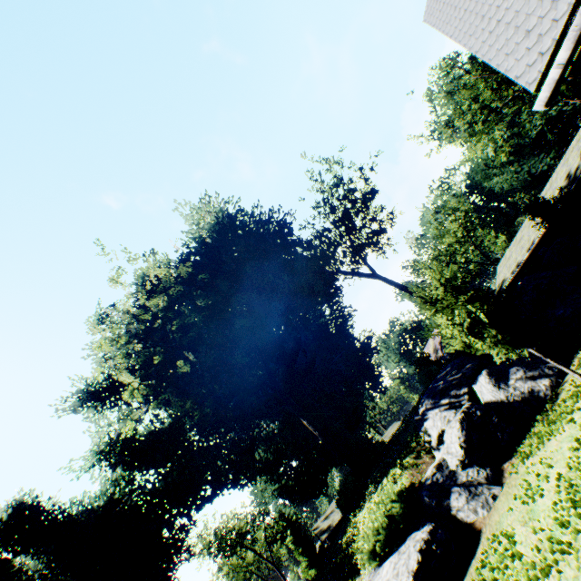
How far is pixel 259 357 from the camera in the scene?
2650 cm

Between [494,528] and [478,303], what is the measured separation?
561cm

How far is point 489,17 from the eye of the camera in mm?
4527

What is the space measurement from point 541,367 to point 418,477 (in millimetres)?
5986

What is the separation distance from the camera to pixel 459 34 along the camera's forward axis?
5641 millimetres

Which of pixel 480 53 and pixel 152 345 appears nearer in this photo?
pixel 480 53

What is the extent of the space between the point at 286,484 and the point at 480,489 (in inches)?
1210

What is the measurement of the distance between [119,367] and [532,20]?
29398 millimetres

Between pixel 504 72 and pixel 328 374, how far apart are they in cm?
3748

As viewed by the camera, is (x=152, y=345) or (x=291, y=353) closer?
(x=152, y=345)

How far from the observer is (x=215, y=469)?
2395 centimetres

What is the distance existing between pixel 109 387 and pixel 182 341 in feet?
34.7

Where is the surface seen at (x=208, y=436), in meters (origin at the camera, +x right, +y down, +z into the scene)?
(-6.30, 11.17, 22.27)

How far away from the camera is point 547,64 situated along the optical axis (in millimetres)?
3262

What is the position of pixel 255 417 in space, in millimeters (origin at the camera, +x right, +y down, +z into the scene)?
(-3091, 11198, 25688)

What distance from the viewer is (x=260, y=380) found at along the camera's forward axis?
24.5 m

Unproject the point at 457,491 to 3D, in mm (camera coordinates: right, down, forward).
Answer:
(5094, 6116, 8836)

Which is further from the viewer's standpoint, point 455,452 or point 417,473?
point 417,473

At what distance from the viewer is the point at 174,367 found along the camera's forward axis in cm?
2186

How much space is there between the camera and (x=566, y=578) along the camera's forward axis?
4.18 meters

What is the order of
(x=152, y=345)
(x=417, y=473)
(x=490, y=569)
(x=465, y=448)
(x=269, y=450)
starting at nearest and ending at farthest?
1. (x=490, y=569)
2. (x=465, y=448)
3. (x=417, y=473)
4. (x=152, y=345)
5. (x=269, y=450)

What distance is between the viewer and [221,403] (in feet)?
71.9

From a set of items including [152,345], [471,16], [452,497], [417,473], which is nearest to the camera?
[471,16]
